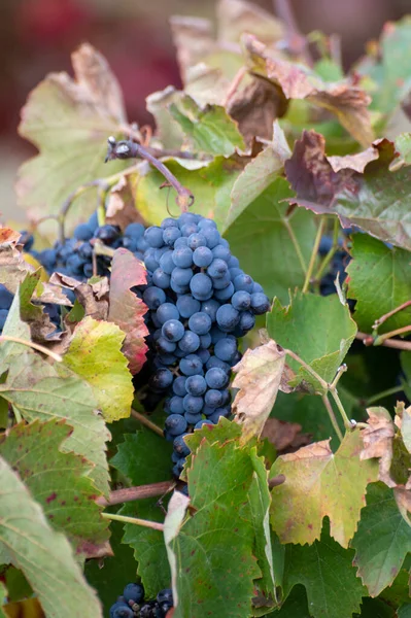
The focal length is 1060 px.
The bigger of the two, the bunch of grapes at x=194, y=322 or the brown dried leaf at x=314, y=90, is the bunch of grapes.
